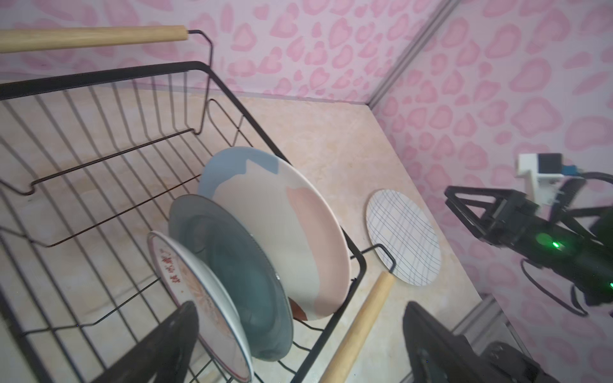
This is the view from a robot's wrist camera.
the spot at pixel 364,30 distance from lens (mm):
611
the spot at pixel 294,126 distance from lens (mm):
625
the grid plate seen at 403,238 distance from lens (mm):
587
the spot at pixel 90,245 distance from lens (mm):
320
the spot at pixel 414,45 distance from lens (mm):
709
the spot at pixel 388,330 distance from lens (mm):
454
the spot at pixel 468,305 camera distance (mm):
580
